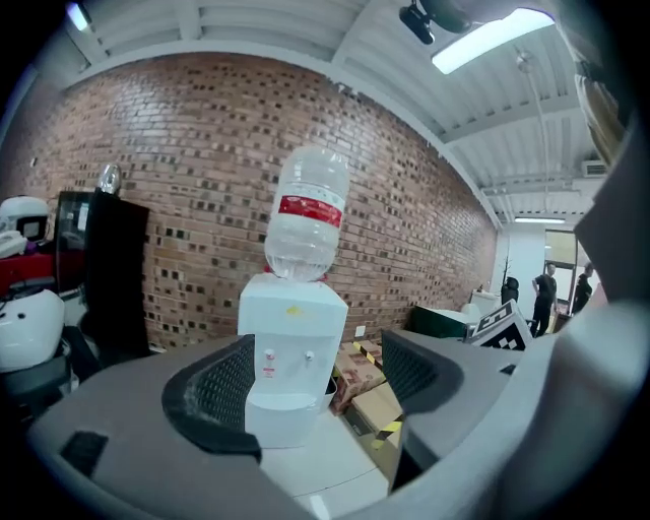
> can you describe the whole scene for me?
it's an indoor space with a brick wall, a white ceiling with bright lights, and a white water dispenser in the middle between two dark gripper pads. cardboard boxes sit on the floor beside the dispenser, and there's a black cabinet-like object and some white equipment on the left. a couple of people in dark clothes are standing in the background on the right.
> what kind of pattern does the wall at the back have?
brick pattern with scattered darker bricks
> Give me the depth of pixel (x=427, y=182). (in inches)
52.1in
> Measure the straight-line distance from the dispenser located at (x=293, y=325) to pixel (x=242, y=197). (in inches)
29.7in
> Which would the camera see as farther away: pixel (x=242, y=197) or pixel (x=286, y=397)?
Pixel (x=242, y=197)
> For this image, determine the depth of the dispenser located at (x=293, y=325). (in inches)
15.3in
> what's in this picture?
a fisheye view of a white water dispenser with a big clear bottle on top, standing in front of a brick wall with a grey gripper in the foreground.
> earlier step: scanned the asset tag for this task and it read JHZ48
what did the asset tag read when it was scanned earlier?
the asset tag read JHZ48.
